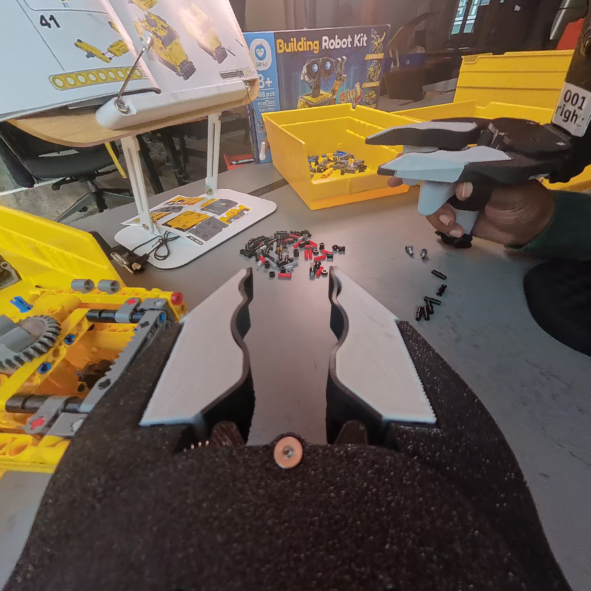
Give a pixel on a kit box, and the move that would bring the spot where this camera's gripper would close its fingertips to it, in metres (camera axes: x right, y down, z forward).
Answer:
[319,67], offset (0.052, -0.467, 0.370)

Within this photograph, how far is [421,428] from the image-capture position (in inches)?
2.41

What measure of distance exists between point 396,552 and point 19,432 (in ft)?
0.536

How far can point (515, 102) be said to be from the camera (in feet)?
1.726

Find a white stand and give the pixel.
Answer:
(178, 102)

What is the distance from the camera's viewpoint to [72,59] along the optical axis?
0.636 ft

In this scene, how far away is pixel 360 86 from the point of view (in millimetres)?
574

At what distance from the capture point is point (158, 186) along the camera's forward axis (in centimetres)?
180.1

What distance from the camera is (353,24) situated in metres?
0.548

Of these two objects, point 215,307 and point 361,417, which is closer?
point 361,417

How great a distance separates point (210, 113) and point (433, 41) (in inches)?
46.38

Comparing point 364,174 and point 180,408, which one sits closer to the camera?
point 180,408

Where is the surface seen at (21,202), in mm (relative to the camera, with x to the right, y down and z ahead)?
(-2569, -871, 2326)

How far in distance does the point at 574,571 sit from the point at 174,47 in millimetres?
508

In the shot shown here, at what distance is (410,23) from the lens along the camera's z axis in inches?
57.02

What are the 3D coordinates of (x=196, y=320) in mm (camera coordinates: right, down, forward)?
(-38, 10, 94)

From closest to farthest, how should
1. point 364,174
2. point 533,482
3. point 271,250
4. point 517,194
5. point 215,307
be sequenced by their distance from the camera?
point 215,307 < point 533,482 < point 517,194 < point 271,250 < point 364,174

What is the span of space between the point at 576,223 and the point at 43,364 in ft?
1.346

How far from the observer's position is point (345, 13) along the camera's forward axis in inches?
20.87

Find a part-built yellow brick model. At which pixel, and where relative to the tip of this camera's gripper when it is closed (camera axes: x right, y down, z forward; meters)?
(64, 345), offset (-0.115, 0.039, -0.029)
